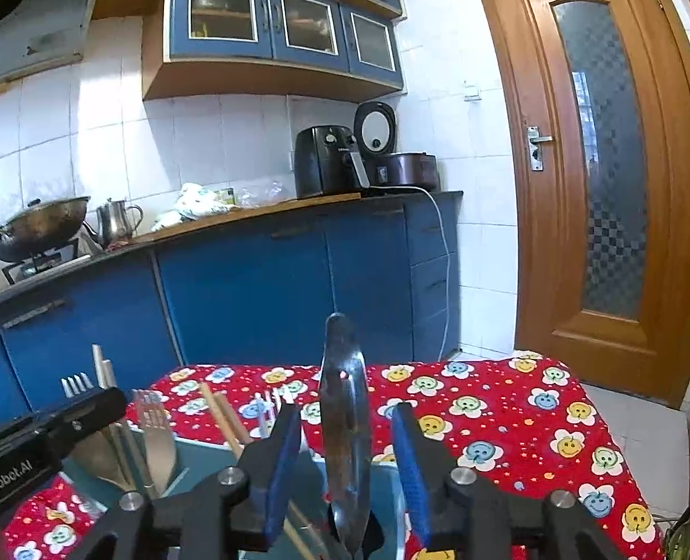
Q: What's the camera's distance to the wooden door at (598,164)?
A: The wooden door at (598,164) sits about 0.941 m away.
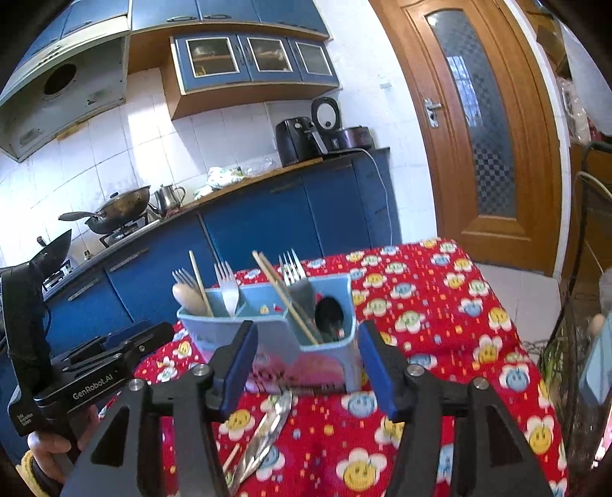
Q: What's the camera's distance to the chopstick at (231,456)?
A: The chopstick at (231,456) sits about 0.161 m away.
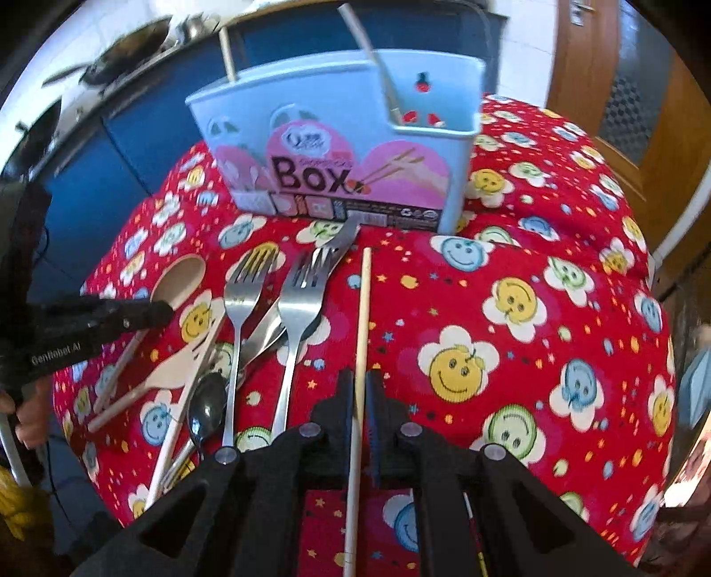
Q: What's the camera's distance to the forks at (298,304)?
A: The forks at (298,304) sits about 0.143 m away.
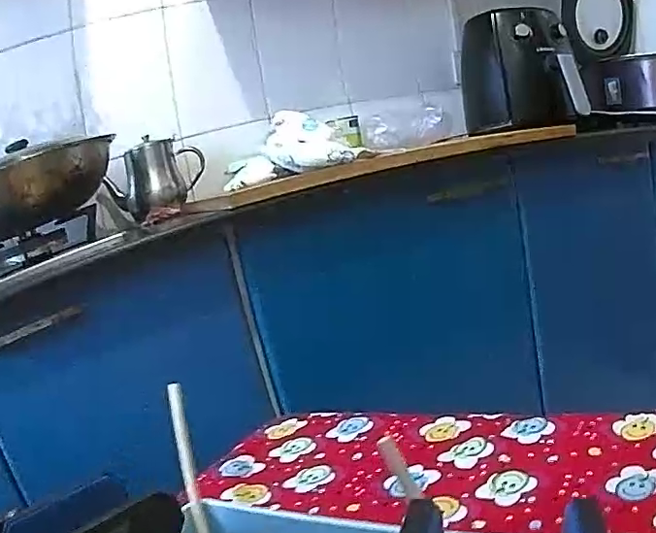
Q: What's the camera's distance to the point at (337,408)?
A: The point at (337,408) sits about 0.837 m away.
